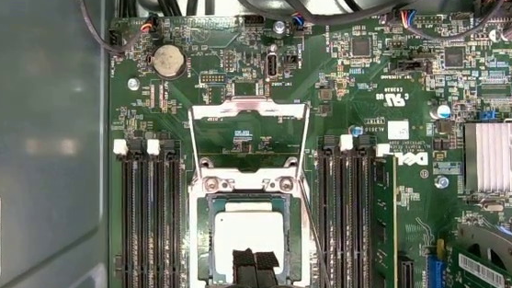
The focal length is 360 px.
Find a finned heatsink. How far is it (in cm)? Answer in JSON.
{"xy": [494, 144], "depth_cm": 21.7}
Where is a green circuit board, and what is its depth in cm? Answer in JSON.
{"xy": [376, 82], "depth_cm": 23.0}
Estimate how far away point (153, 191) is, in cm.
22.9
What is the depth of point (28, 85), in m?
0.155
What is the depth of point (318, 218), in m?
0.227
